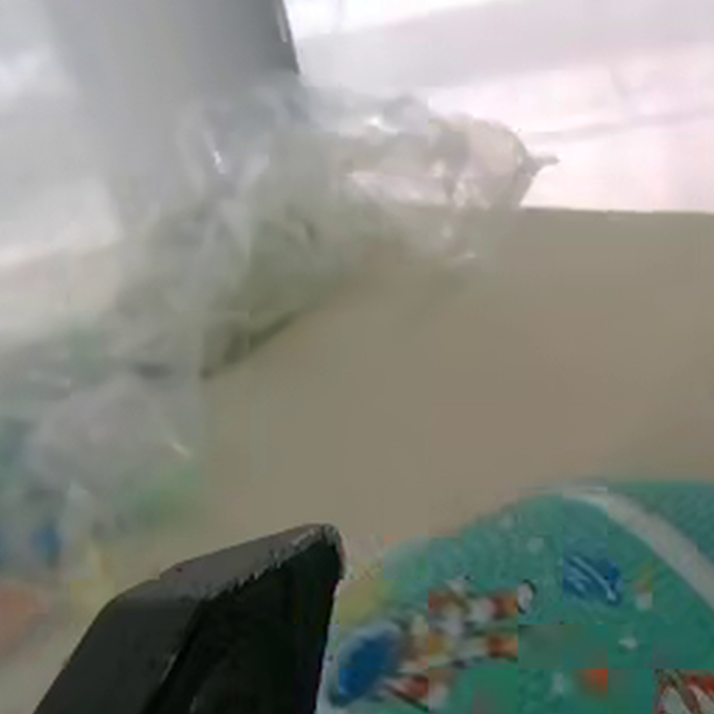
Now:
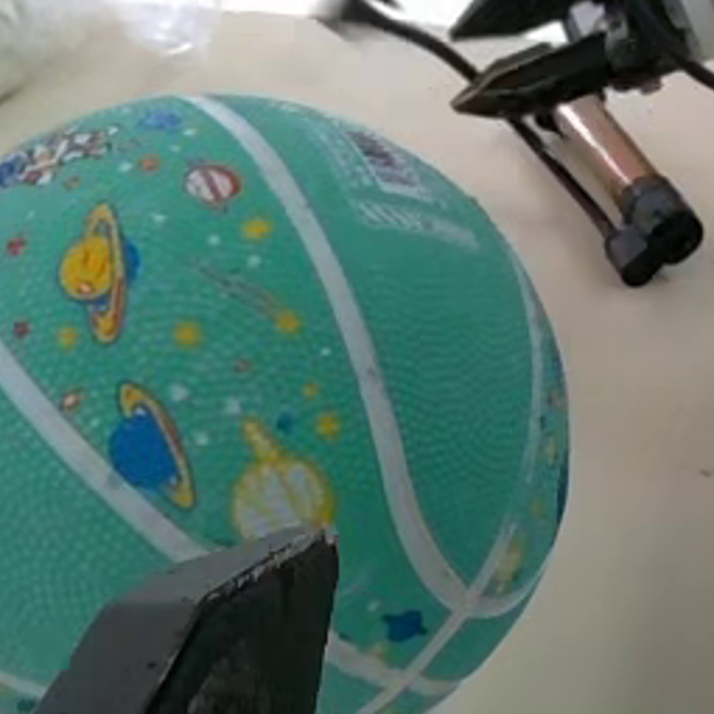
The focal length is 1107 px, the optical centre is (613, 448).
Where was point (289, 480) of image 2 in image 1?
out of view
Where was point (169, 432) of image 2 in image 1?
out of view
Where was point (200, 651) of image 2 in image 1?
on the gripper
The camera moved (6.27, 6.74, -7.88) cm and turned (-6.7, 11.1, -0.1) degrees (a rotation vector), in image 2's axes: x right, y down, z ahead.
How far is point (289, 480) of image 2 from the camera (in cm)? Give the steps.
Match in image 1: out of view, so can't triangulate
Depth by eye ~ 19.7 cm
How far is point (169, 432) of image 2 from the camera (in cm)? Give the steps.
Match in image 1: out of view, so can't triangulate
Depth by eye ~ 18.9 cm
